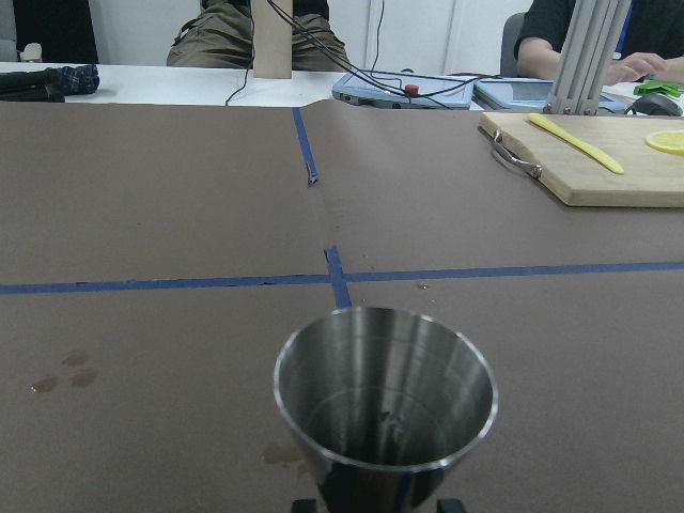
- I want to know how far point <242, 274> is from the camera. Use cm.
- About 34.1 centimeters from the camera.
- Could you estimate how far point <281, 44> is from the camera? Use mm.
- About 1181 millimeters from the camera.
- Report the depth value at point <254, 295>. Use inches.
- I'd say 12.7 inches.
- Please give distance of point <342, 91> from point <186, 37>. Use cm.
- 60.0 centimeters
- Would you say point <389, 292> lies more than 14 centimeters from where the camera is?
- Yes.
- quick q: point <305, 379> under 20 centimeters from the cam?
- Yes.
